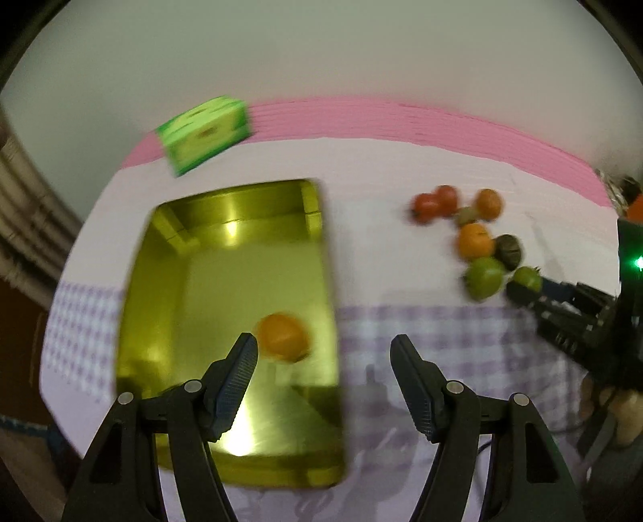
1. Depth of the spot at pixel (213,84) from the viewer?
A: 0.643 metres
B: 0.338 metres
B
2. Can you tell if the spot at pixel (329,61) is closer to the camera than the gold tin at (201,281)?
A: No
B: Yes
A
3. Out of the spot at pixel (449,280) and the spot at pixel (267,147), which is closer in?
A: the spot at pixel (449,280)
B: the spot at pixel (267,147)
A
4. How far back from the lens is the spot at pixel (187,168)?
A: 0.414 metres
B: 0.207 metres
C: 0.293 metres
C
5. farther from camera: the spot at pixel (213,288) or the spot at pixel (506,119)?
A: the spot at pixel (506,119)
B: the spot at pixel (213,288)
A
